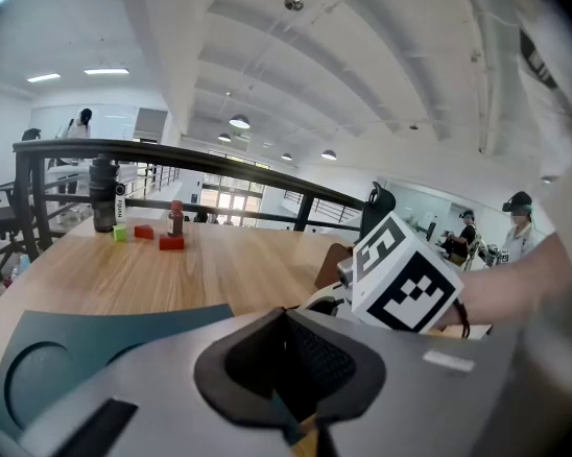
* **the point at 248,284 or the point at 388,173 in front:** the point at 248,284
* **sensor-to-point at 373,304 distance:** 0.09 meters
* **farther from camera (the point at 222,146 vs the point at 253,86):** the point at 222,146
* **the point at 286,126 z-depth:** 5.61 meters
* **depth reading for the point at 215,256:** 0.38 meters
